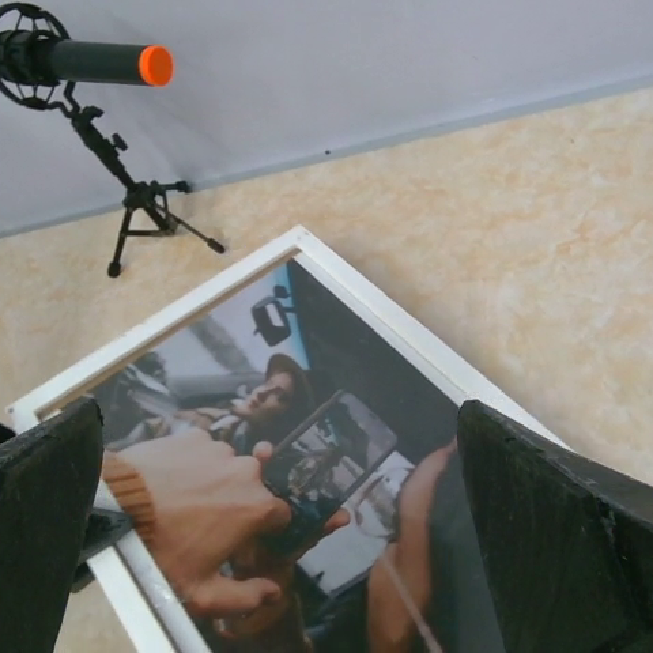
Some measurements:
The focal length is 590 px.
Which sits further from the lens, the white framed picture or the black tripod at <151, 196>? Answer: black tripod
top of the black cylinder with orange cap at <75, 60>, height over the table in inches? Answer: 10.8
